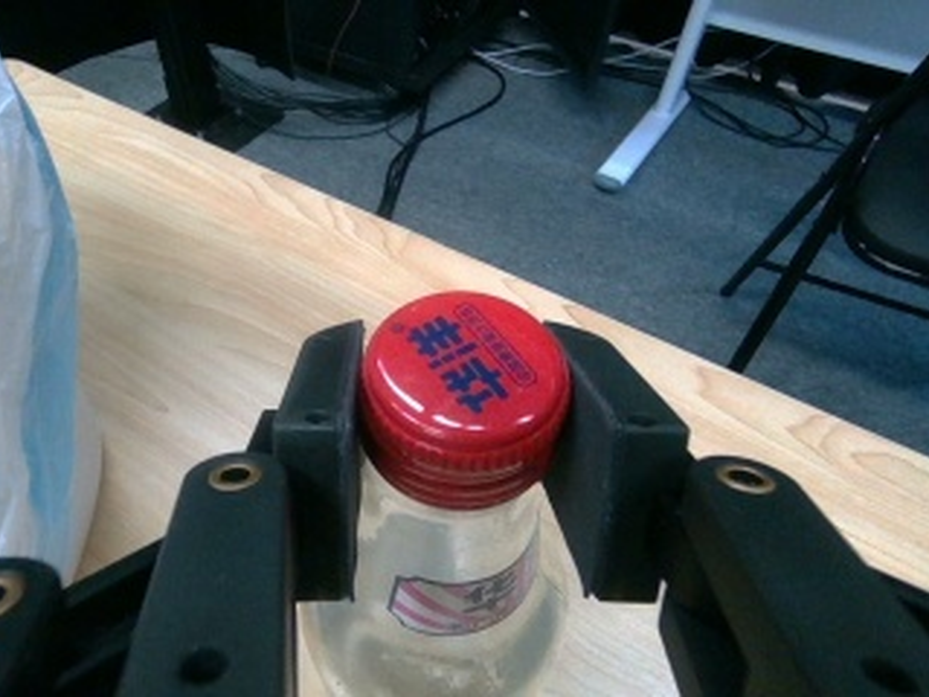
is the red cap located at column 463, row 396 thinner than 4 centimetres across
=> Yep.
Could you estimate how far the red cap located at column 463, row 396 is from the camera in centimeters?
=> It's about 8.3 centimetres away.
